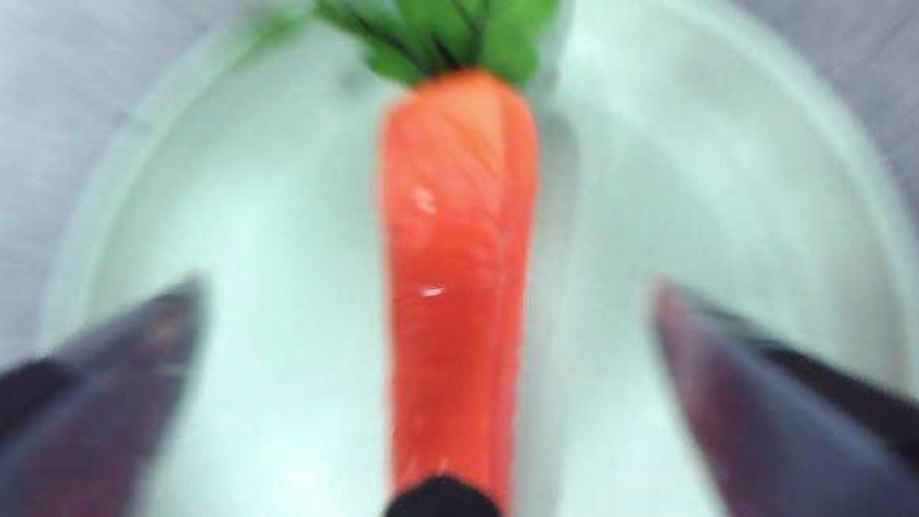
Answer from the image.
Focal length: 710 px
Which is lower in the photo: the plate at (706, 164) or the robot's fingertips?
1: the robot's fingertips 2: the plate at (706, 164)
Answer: 1
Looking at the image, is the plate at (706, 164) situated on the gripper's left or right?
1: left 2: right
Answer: 2
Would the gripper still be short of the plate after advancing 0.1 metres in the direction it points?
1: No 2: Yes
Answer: 1
